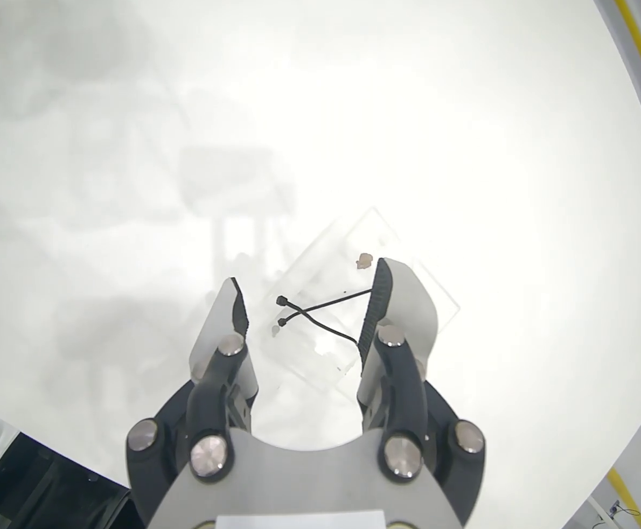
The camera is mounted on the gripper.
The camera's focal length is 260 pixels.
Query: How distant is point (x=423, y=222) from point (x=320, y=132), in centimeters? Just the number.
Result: 11.1
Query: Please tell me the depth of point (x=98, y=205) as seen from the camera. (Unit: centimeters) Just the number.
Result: 14.9
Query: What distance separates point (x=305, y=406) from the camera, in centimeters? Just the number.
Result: 21.1
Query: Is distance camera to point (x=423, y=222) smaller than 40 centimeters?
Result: Yes
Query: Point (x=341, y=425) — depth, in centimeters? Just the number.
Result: 22.3
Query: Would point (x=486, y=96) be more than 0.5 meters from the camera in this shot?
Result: No
